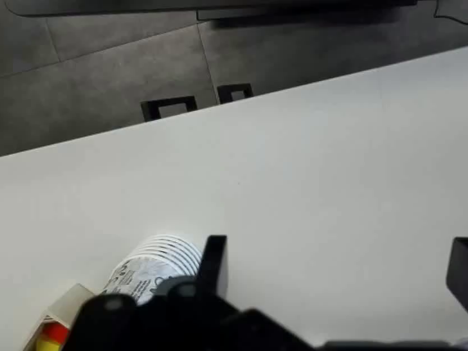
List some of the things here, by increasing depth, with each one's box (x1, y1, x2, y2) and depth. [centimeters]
1. stacked paper cups: [102, 235, 201, 305], 40.6 cm
2. black cabinet handle: [217, 83, 254, 104], 119.0 cm

